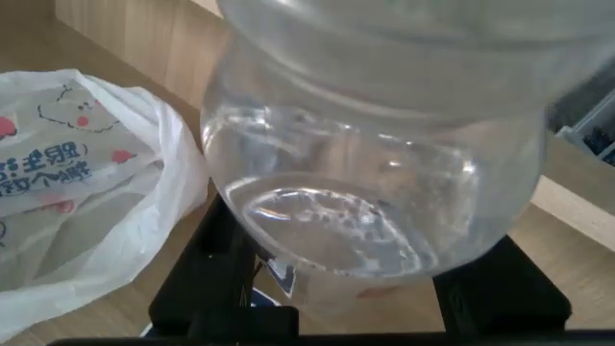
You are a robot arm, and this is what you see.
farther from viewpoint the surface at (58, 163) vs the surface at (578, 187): the surface at (58, 163)
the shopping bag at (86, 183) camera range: 39 centimetres
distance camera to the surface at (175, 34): 53 centimetres
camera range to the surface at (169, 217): 32 centimetres
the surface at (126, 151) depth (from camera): 43 centimetres
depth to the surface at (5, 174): 34 centimetres
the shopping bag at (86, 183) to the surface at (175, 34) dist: 29 centimetres
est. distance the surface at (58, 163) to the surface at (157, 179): 11 centimetres
